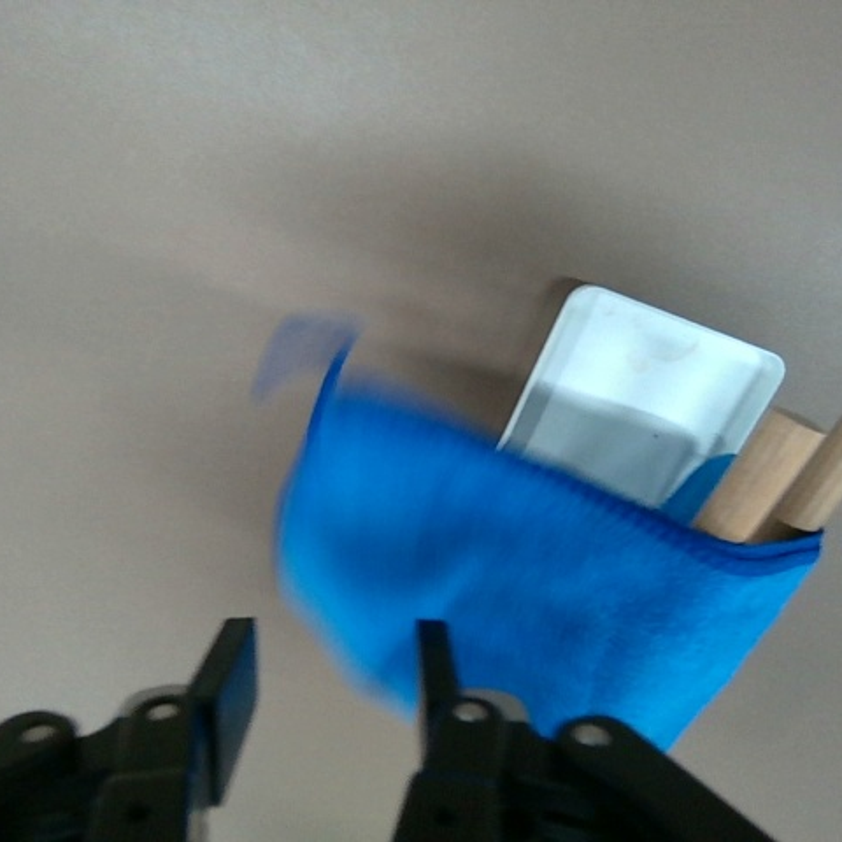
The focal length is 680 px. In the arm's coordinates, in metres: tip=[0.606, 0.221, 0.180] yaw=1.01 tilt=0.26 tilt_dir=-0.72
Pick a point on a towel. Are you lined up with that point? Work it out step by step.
Towel: pixel (546, 597)
Going straight down, the gripper lands at: (351, 552)
Gap right in the picture ≈ 0.062 m
Gap up in the picture ≈ -0.010 m
Picture right, in the arm's axes = (cos(yaw), sin(yaw)) = (cos(1.01), sin(1.01)) = (0.532, 0.847)
Picture up, in the arm's axes = (-sin(yaw), cos(yaw)) = (-0.847, 0.532)
Move = gap right × picture right + gap up × picture up = 0.062 × (0.532, 0.847) + (-0.010) × (-0.847, 0.532) = (0.041, 0.047) m
New position = tip + move = (0.606, 0.221) + (0.041, 0.047) = (0.647, 0.268) m
Length of the move = √(0.041² + 0.047²) = 0.062 m
Lined up (within 0.02 m)? 0.062 ≥ 0.02, so no
